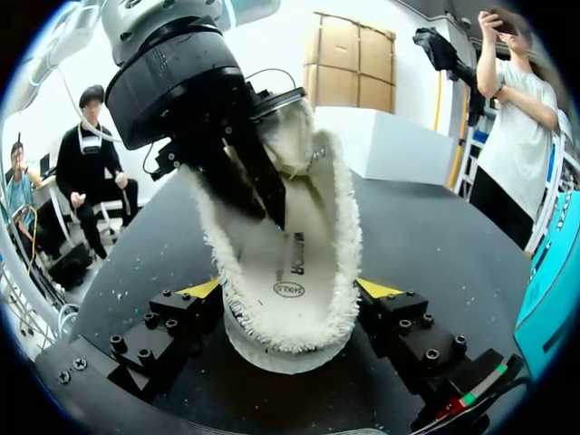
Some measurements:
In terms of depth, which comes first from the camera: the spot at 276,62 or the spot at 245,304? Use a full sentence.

Looking at the spot at 276,62 and the spot at 245,304, the camera sits closer to the spot at 245,304.

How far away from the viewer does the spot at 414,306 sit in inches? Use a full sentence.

Relative to the camera, the spot at 414,306 sits at a depth of 2.4 inches.

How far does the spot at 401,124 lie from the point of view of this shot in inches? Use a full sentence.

In this image, the depth of the spot at 401,124 is roughly 12.3 inches.

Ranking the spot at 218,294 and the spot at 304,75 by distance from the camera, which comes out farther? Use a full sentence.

For the spot at 218,294 versus the spot at 304,75, the deeper object is the spot at 304,75.

